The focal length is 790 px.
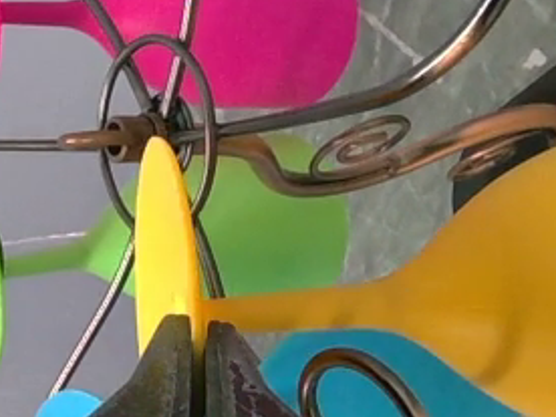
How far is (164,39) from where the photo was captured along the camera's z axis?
0.687 ft

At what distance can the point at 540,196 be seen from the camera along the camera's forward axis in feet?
0.58

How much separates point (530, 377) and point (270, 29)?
198 millimetres

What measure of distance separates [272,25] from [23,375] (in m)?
0.39

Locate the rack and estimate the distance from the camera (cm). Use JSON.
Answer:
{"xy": [536, 121], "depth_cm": 31.7}

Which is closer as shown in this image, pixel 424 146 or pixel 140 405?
pixel 140 405

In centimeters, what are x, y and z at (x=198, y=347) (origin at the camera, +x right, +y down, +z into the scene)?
(-1.3, 2.3, 12.7)

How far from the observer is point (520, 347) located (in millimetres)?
172

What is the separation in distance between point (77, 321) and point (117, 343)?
0.04 metres

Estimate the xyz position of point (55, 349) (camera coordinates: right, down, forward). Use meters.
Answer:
(-0.182, 0.115, 0.628)

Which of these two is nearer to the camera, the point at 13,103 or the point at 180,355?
the point at 180,355

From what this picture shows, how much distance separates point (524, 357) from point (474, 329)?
0.01 m

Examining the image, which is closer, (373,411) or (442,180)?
(373,411)

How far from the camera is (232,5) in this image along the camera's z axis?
32.1 cm

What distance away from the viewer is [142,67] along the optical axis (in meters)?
0.31

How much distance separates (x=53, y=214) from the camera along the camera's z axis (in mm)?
723

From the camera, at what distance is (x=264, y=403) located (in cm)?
9.7

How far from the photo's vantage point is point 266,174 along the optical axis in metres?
0.26
